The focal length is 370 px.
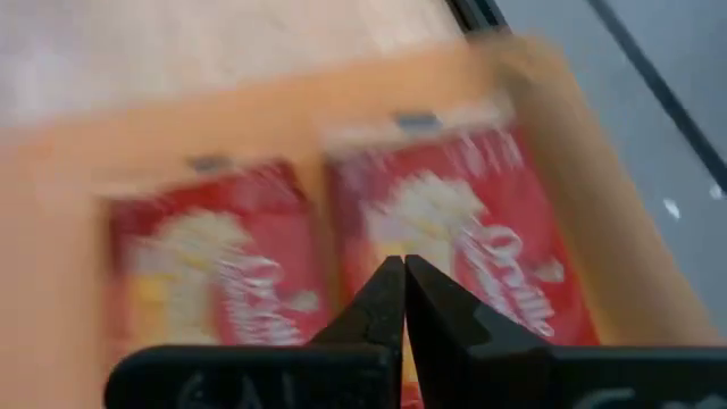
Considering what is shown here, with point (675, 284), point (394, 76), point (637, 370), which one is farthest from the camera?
point (394, 76)

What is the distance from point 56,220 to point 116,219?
4.0cm

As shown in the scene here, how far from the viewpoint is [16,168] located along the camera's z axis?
8.29 inches

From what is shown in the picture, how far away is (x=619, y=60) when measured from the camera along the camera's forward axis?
1358 millimetres

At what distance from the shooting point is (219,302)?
0.177 m

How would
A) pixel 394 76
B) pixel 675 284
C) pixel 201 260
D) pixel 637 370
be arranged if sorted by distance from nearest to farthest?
pixel 637 370 < pixel 675 284 < pixel 201 260 < pixel 394 76

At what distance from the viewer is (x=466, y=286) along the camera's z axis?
174mm

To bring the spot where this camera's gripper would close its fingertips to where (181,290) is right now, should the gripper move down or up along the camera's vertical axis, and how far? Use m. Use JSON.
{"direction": "down", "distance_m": 0.022}

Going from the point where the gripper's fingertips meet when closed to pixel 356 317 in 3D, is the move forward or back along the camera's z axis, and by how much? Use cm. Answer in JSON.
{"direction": "back", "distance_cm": 4.2}

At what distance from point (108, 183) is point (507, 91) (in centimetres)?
23.2

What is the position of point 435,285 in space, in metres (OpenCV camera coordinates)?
(0.016, 0.018, 0.082)

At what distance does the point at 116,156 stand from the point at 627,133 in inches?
58.78

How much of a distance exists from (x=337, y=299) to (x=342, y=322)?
4.66 inches

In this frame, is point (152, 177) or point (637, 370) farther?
point (152, 177)

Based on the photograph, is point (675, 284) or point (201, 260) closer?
point (675, 284)

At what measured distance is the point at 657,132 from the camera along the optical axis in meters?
1.257

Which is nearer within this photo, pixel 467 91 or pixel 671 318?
pixel 671 318

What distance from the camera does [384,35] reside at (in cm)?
25.4

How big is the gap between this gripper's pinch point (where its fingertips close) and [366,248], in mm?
76

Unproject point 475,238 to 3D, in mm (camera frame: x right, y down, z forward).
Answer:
(54, 15, 181)

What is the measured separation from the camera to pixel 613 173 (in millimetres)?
166

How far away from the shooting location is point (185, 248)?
185 mm

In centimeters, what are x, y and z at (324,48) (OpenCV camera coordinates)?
(-2.8, -10.8, 24.9)

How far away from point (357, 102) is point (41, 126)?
19.3 cm

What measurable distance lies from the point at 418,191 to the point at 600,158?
8.6cm

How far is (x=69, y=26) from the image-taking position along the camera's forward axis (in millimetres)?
247

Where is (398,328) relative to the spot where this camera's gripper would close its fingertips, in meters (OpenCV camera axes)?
(-0.005, 0.003, -0.046)
